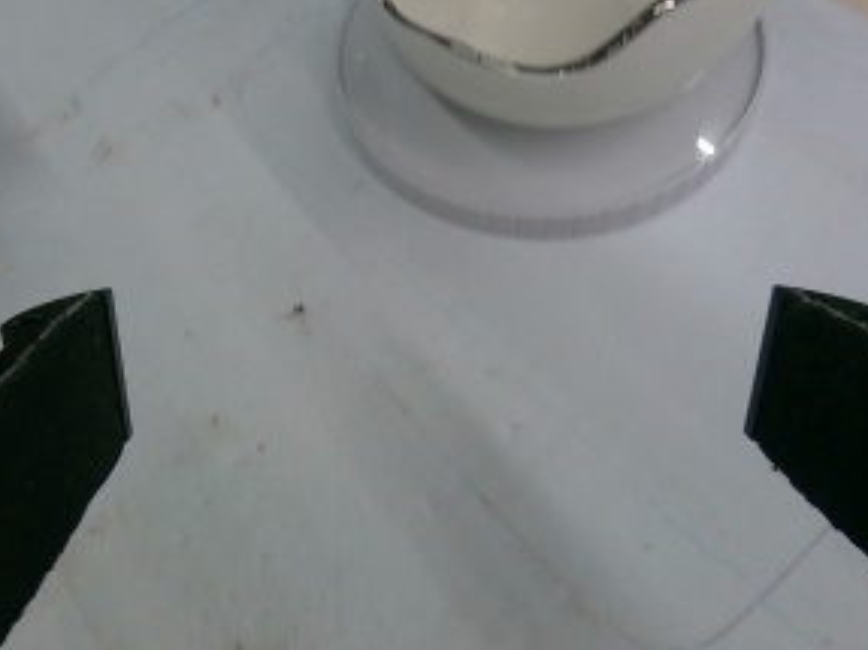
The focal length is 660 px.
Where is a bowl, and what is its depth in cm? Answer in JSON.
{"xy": [561, 22], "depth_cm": 26.5}
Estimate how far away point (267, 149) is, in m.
0.284
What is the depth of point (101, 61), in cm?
32.5
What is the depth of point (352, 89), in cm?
27.1
